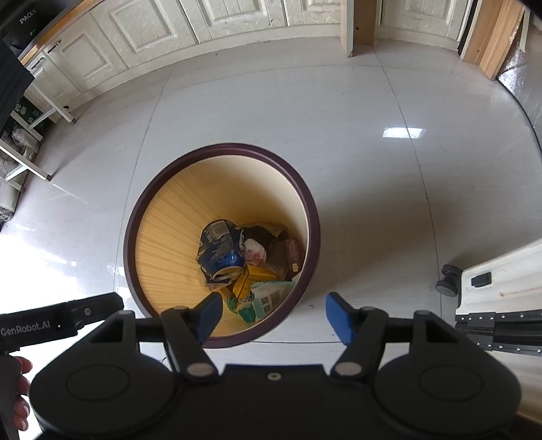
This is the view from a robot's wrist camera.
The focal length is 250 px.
Along the camera's viewing axis, the spot at pixel 339,267 is 19.2 in out.
The range from the camera to the spot at pixel 440,193 is 19.3 in.
The distance between the camera and the spot at pixel 157,76 comes out to 32.0 in.
Measured from the camera, the spot at pixel 388,87 is 23.7 in away.
Of the spot at pixel 95,245 and the spot at pixel 435,323, the shallower in depth is the spot at pixel 435,323.
